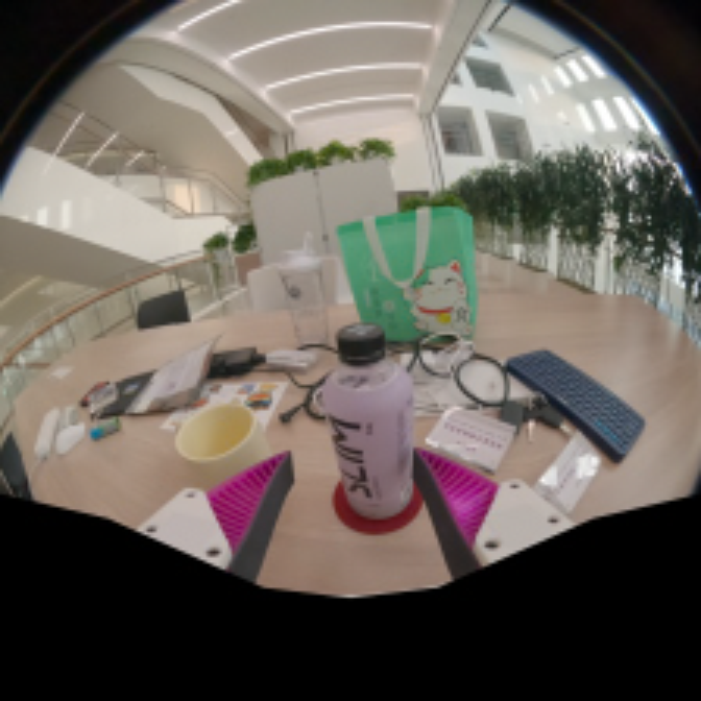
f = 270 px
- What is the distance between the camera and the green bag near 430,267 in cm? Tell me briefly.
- The green bag near 430,267 sits about 47.5 centimeters away.
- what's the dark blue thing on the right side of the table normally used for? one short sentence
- It's a keyboard, used for typing.
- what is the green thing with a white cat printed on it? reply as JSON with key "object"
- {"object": "tote bag"}
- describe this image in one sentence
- A wrist-camera fisheye view of a gripper with pink-ribbed fingers around a bottle on a cluttered wooden table, in a bright atrium with plants and white walls.
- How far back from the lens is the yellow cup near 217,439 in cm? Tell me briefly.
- About 28.5 centimeters from the camera.
